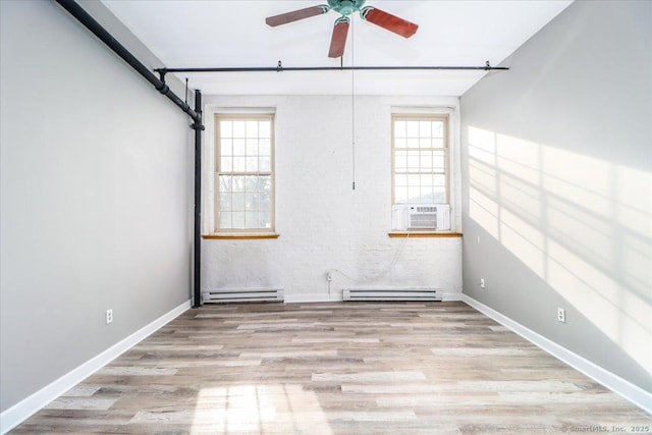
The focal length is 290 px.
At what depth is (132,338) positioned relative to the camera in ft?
8.90

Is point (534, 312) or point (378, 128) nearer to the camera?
point (534, 312)

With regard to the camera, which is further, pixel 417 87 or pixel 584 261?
pixel 417 87

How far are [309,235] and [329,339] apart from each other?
1.66 m

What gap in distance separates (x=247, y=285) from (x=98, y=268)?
78.9 inches

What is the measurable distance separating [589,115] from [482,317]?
91.7 inches

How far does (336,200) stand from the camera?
420 cm

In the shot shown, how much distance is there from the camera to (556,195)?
2512mm

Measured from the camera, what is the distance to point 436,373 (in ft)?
7.22

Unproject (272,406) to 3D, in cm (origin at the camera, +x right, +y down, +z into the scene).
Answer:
(-34, 119, 182)

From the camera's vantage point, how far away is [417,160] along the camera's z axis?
440 centimetres

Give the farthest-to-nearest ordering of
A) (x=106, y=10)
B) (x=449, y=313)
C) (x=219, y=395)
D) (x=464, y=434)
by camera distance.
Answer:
(x=449, y=313)
(x=106, y=10)
(x=219, y=395)
(x=464, y=434)

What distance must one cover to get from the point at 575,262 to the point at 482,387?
1286 millimetres

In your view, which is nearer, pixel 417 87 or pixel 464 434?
pixel 464 434

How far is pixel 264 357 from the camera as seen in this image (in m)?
2.49

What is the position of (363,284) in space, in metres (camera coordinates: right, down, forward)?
(0.54, 0.97, 4.18)

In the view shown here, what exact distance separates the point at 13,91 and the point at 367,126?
3.56 metres

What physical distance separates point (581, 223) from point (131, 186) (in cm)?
389

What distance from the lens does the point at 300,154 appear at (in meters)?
4.19

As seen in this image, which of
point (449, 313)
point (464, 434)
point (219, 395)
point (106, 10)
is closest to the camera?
point (464, 434)

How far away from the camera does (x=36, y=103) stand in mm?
1814

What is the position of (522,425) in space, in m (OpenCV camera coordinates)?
(1.13, 1.19, 1.66)

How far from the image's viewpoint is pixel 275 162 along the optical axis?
4.20 m
